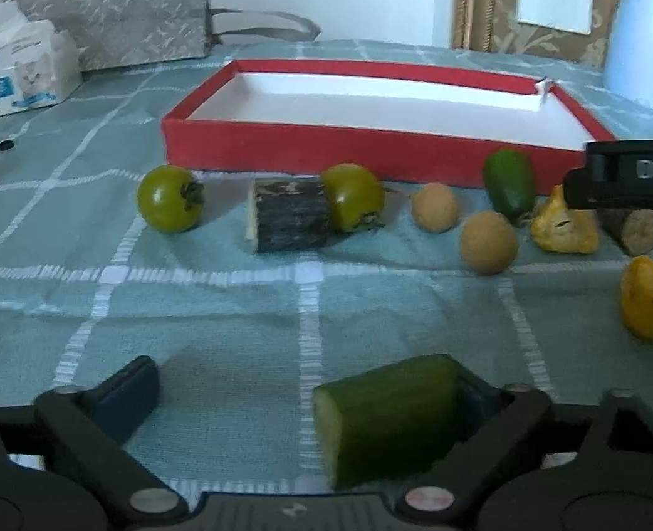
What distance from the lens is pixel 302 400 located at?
15.4 cm

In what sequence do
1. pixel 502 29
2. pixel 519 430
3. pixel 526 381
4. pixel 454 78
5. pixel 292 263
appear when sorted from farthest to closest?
1. pixel 502 29
2. pixel 454 78
3. pixel 292 263
4. pixel 526 381
5. pixel 519 430

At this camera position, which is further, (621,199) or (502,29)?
(502,29)

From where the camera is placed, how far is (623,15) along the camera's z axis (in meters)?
0.515

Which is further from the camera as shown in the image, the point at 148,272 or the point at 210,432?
the point at 148,272

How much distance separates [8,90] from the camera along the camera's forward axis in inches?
15.73

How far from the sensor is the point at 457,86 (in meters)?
0.416

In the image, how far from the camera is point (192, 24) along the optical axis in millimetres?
526

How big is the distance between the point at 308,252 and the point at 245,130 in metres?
0.098

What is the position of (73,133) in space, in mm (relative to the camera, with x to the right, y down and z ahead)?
(-219, -115, 355)

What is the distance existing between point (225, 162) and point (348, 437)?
214mm

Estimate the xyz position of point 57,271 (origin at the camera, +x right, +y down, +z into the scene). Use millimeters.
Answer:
(-130, 4, 201)

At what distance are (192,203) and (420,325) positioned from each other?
12.3cm

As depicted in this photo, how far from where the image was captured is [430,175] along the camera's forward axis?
278 mm

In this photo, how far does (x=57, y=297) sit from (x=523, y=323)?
204 millimetres

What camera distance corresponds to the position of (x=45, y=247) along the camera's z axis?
218 millimetres

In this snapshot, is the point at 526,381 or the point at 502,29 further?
the point at 502,29

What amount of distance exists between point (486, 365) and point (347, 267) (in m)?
0.077

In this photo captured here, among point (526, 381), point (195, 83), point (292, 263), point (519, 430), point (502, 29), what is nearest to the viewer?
point (519, 430)

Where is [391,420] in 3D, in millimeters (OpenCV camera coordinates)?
(17, 40, 118)

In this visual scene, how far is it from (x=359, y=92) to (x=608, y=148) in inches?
12.83

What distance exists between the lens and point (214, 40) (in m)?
0.638

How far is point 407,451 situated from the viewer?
121 millimetres
